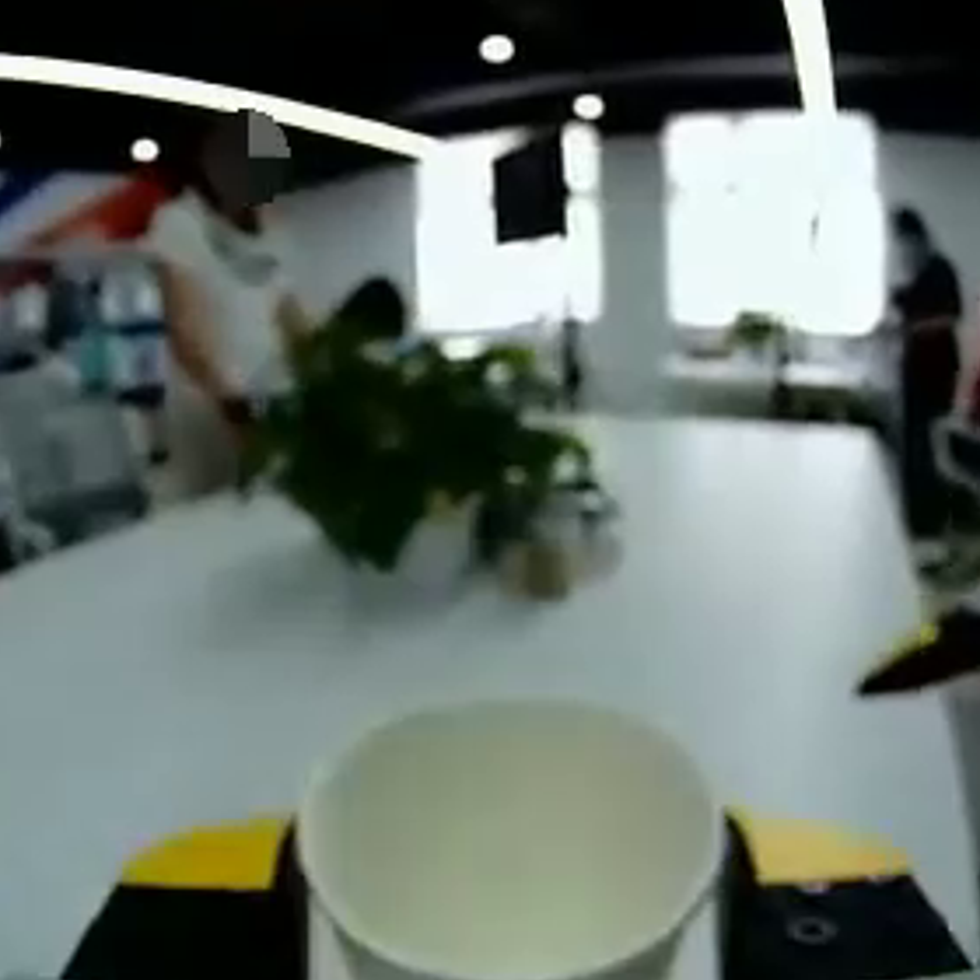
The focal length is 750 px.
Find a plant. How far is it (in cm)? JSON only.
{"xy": [390, 432], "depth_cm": 71.5}
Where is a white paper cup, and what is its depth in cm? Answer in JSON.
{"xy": [505, 806], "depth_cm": 11.9}
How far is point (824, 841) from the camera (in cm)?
8.8
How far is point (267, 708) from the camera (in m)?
0.604
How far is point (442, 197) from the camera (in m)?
5.482
